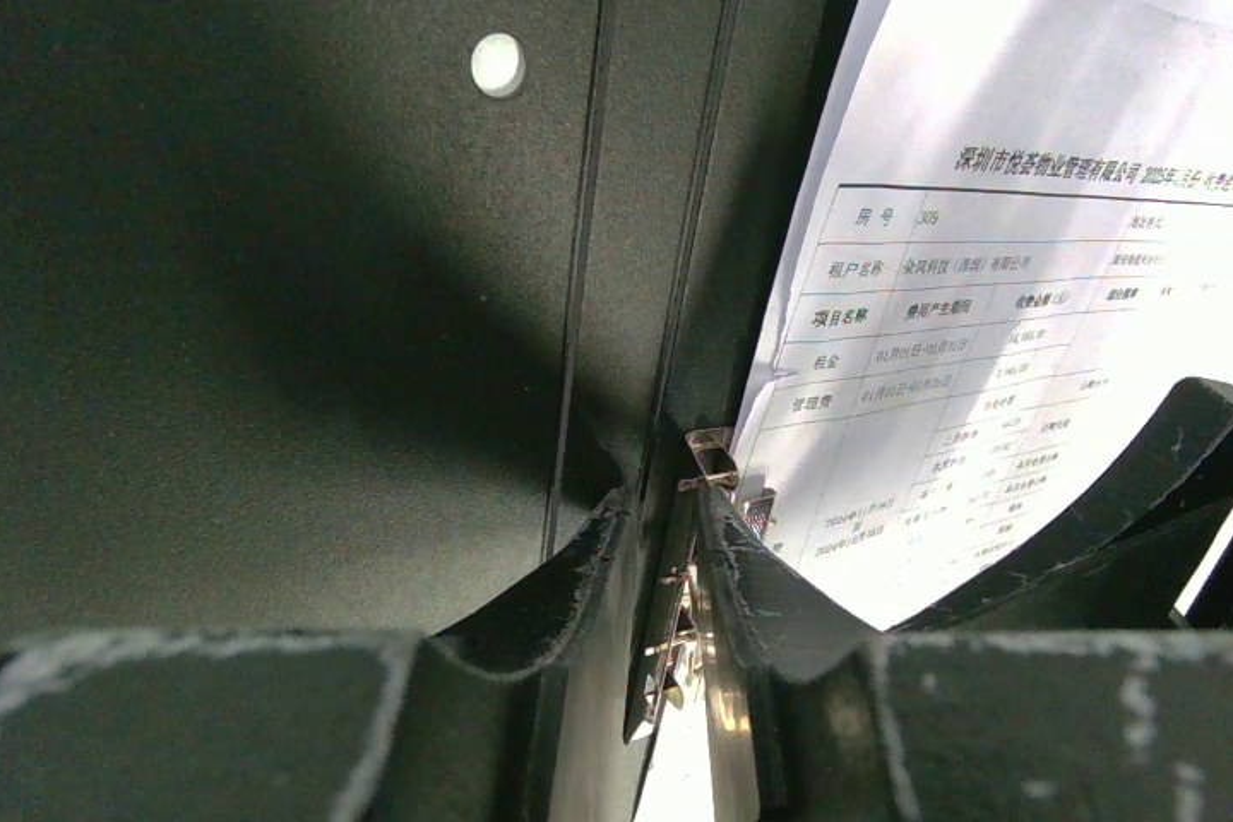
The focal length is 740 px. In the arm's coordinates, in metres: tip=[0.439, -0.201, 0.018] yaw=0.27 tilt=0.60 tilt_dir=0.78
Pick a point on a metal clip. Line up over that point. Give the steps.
Metal clip: at (709, 449)
Where the gripper would land: (648, 491)
Offset right in the image ≈ 0.014 m
Offset up in the image ≈ 0.008 m
Image right, in the arm's axes = (cos(yaw), sin(yaw)) = (cos(0.27), sin(0.27)) = (0.964, 0.267)
Image up, in the arm's axes = (-sin(yaw), cos(yaw)) = (-0.267, 0.964)
Move = offset right × image right + offset up × image up = 0.014 × (0.964, 0.267) + 0.008 × (-0.267, 0.964) = (0.011, 0.011) m
Target = tip + move = (0.439, -0.201) + (0.011, 0.011) = (0.450, -0.190) m
Length of the move = √(0.011² + 0.011²) = 0.016 m
Lined up before moving (within 0.02 m)? 0.016 < 0.02, so yes
